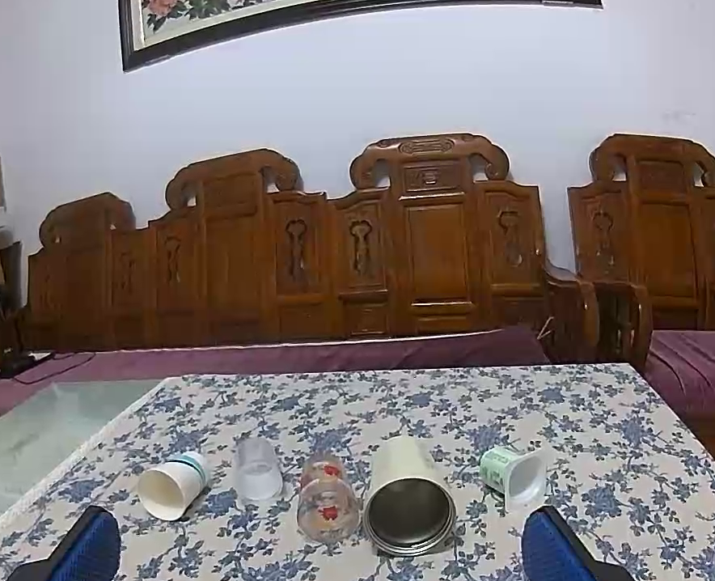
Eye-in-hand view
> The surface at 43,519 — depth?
20.1 inches.
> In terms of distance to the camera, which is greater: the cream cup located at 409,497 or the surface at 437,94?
The surface at 437,94.
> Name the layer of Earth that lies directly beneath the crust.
The mantle
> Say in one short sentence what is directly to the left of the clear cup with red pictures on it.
A plain translucent cup is to its left.
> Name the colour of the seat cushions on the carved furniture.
Purple
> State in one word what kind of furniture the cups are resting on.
Table
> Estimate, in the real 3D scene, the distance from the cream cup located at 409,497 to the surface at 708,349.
46.5 inches.
